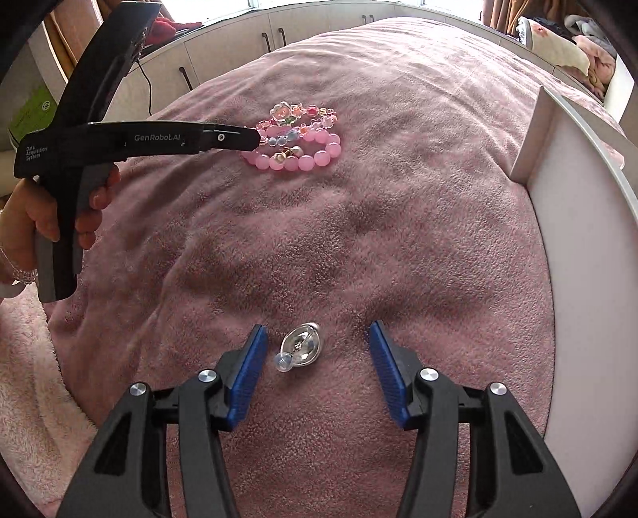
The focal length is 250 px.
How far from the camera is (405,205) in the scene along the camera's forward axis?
0.142 meters

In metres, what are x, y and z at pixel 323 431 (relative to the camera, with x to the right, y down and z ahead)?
(0.003, 0.078, 0.096)

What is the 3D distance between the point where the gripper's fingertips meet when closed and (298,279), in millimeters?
31

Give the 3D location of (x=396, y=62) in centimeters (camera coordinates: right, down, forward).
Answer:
(10.5, -27.3, 23.2)

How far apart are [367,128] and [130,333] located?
23.9 centimetres

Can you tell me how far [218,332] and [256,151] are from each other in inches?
5.50

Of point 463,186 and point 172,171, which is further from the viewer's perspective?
point 172,171

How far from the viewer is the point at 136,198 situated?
0.570 feet

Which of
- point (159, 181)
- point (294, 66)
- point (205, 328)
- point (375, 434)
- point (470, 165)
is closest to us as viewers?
point (375, 434)

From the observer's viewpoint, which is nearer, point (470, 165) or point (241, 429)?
point (241, 429)

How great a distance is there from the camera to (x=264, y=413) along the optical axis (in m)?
0.102

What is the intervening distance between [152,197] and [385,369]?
21.3 centimetres

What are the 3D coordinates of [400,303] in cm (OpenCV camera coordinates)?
(4.2, 2.0, 12.1)

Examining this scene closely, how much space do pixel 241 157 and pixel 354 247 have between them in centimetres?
12.2

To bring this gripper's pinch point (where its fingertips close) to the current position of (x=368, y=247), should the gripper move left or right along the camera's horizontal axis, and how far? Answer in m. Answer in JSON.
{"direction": "right", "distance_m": 0.027}

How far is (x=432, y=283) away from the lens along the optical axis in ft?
0.398

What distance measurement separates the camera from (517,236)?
0.408ft

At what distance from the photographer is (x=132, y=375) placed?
0.115 meters

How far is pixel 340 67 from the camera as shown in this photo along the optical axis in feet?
0.741

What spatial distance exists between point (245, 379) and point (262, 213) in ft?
0.349

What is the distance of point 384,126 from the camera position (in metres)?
0.176

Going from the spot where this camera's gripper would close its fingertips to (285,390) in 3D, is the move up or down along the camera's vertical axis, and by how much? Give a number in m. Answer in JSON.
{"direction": "down", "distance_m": 0.024}

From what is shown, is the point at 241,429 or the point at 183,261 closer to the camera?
the point at 241,429

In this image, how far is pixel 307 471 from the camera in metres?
0.087

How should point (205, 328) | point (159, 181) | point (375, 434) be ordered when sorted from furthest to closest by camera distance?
point (159, 181)
point (205, 328)
point (375, 434)

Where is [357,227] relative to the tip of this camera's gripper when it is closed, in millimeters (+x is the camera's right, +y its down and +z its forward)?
(22, -59, 13)
